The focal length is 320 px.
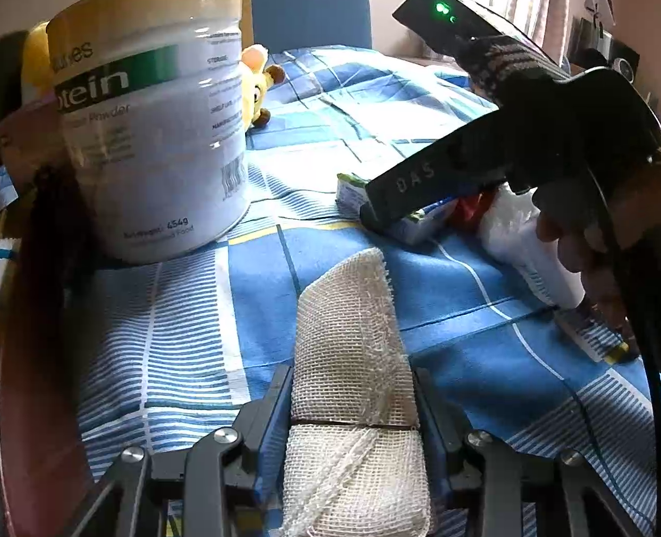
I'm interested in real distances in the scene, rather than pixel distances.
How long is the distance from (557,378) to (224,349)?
151mm

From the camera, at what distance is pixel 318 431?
0.294 feet

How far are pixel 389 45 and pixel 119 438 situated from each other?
4.744 ft

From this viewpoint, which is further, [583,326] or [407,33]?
[407,33]

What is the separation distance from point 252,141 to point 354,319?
270mm

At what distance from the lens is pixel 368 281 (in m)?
0.122

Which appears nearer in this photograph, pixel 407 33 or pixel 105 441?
pixel 105 441

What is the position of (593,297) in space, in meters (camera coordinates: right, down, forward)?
(0.111, 0.010, 0.102)

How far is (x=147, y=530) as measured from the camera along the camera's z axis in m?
0.045

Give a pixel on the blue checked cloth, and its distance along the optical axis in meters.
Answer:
[270, 272], 0.170 meters

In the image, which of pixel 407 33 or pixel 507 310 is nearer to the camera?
pixel 507 310

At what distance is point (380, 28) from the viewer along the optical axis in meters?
1.030

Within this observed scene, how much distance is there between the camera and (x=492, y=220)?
0.589 ft

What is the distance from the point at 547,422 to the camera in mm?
97

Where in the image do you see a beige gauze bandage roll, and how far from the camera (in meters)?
(348, 324), 0.113 meters

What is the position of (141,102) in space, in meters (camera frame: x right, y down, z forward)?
(-0.091, -0.080, 0.118)

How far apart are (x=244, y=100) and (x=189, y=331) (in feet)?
0.703

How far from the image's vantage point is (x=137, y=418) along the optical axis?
97 mm

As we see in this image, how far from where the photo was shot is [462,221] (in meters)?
0.201
